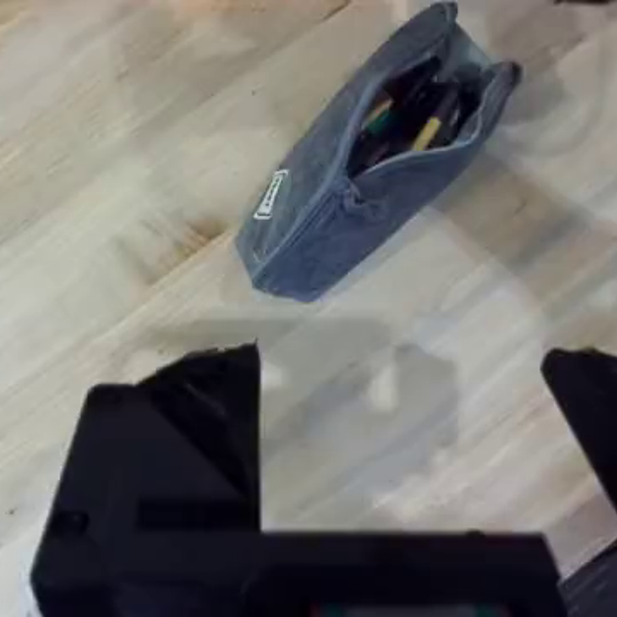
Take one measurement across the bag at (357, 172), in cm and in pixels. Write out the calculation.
Physical size ≈ 23.7 cm
Endpoints: (252, 278), (480, 50)
Size in the image = √((480 - 252)² + (278 - 50)²) = 322 px
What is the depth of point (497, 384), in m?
0.472
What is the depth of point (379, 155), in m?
0.453
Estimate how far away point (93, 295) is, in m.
0.470
